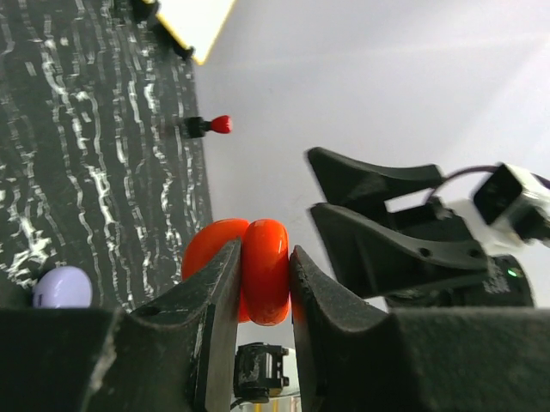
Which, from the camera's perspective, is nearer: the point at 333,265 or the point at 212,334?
the point at 212,334

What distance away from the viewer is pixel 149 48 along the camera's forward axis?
19.37 inches

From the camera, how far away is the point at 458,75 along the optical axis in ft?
2.23

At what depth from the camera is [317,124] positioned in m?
0.73

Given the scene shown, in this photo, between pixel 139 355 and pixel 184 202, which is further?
pixel 184 202

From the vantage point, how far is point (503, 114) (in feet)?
2.25

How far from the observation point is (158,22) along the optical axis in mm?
527

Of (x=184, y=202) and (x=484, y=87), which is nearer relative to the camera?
(x=184, y=202)

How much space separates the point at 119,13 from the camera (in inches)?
16.13

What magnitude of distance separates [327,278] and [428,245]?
0.502ft

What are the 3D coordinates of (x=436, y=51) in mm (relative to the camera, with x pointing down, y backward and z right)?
(-319, -678, 340)

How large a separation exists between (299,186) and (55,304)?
577 millimetres

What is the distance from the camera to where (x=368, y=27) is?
68.3 cm

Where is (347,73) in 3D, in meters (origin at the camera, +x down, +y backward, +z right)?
(-0.284, -0.704, 0.165)

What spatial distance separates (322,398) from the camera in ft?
0.23

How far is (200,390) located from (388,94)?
74.1 centimetres

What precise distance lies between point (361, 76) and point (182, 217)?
1.530 ft

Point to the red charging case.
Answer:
(268, 287)
